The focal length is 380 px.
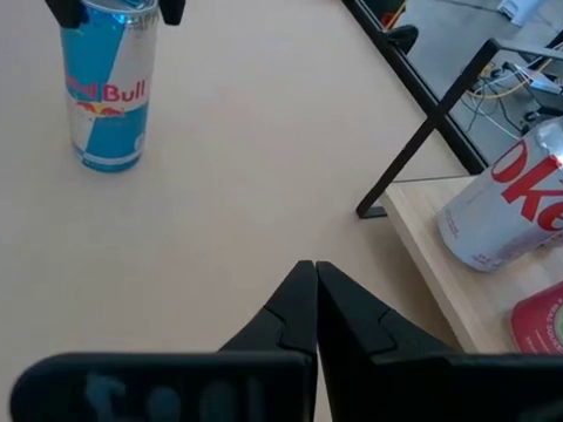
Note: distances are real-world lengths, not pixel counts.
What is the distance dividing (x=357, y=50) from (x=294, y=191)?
13.40 inches

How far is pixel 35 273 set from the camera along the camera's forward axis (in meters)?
0.23

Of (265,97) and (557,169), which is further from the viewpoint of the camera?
(265,97)

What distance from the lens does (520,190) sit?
25.4 cm

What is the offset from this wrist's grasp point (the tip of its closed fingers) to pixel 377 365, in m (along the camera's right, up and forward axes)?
(0.004, -0.004, -0.052)

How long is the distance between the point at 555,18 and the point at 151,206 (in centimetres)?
463.7

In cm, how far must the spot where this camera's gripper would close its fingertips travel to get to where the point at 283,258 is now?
19.6

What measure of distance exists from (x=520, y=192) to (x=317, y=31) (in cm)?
43.1

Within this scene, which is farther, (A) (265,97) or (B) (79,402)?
(A) (265,97)

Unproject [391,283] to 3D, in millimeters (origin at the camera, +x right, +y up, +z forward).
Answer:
(95, -63, 330)

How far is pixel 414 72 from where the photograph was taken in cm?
57.3

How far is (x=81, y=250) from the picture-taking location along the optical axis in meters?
0.25

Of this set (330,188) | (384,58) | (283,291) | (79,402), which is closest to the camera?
(79,402)

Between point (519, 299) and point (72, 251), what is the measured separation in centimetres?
34.2

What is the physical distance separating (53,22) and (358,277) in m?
0.39

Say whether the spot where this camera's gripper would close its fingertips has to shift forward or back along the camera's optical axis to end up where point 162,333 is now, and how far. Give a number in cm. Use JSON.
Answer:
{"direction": "forward", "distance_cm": 12.6}

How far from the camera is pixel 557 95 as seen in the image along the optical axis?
2.95 metres

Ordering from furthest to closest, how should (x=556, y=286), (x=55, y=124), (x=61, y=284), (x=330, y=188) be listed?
(x=330, y=188), (x=55, y=124), (x=556, y=286), (x=61, y=284)

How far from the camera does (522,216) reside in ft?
0.84

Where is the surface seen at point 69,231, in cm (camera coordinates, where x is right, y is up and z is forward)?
(-14.2, -1.4, 25.3)

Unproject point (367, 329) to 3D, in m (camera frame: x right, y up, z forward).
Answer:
(0.015, -0.021, 0.066)

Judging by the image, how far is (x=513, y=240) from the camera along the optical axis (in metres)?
0.27

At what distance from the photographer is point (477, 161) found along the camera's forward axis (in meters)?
0.48

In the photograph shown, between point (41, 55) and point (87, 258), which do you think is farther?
point (41, 55)

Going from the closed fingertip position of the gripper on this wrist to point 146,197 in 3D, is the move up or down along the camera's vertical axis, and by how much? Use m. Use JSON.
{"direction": "up", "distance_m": 0.030}

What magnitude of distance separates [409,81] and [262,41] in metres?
0.23

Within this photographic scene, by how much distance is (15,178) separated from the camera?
0.26m
